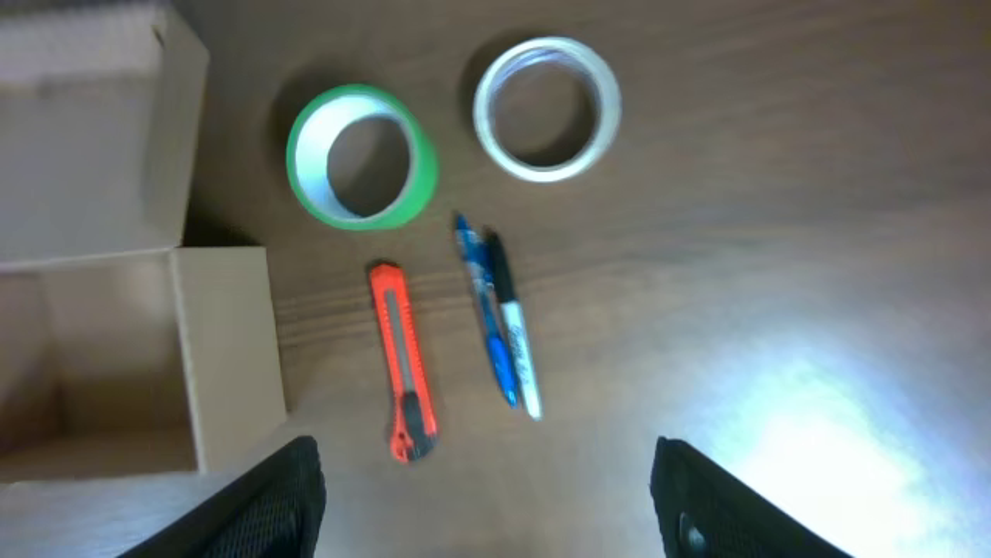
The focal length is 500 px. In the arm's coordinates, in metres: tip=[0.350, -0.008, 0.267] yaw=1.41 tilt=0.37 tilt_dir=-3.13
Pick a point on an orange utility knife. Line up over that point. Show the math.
Orange utility knife: at (414, 423)
Going straight down, the gripper lands at: (517, 301)
Offset right in the image: about -0.076 m
Offset up in the image: about -0.092 m
Image right, in the arm's axes = (cos(yaw), sin(yaw)) = (cos(1.41), sin(1.41)) = (0.160, 0.987)
Image up, in the arm's axes = (-sin(yaw), cos(yaw)) = (-0.987, 0.160)
Move = offset right * image right + offset up * image up = -0.076 * (0.160, 0.987) + (-0.092) * (-0.987, 0.160) = (0.079, -0.090) m
New position = tip + move = (0.350, -0.008) + (0.079, -0.090) = (0.429, -0.098) m
Distance to move = sqrt(0.079^2 + (-0.090)^2) = 0.120 m
Lined up before moving (within 0.02 m)? 0.120 >= 0.02, so no
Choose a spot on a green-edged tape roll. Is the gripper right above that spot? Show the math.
Green-edged tape roll: at (352, 103)
Going straight down, the gripper lands at: (517, 301)
Offset right in the image: about -0.110 m
Offset up in the image: about 0.133 m
Image right, in the arm's axes = (cos(yaw), sin(yaw)) = (cos(1.41), sin(1.41)) = (0.160, 0.987)
Image up, in the arm's axes = (-sin(yaw), cos(yaw)) = (-0.987, 0.160)
Move = offset right * image right + offset up * image up = -0.110 * (0.160, 0.987) + 0.133 * (-0.987, 0.160) = (-0.149, -0.087) m
New position = tip + move = (0.350, -0.008) + (-0.149, -0.087) = (0.201, -0.095) m
Distance to move = sqrt((-0.149)^2 + (-0.087)^2) = 0.173 m
Lined up (within 0.02 m)? 0.173 >= 0.02, so no
